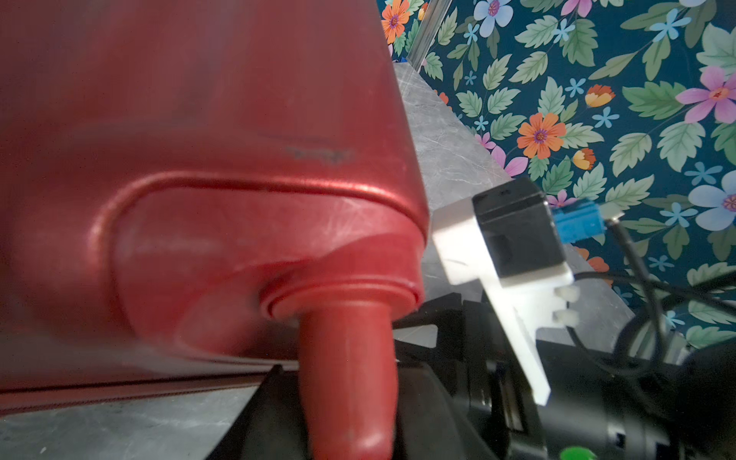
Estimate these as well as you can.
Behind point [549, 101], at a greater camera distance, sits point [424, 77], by 19.7 centimeters.
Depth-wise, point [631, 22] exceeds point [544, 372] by 26.7 centimeters.
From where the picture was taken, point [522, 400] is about 12.7 centimeters away.
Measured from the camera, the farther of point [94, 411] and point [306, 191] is point [94, 411].
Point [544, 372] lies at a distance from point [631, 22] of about 56.4 centimeters.
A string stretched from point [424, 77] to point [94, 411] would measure 83.4 centimeters.
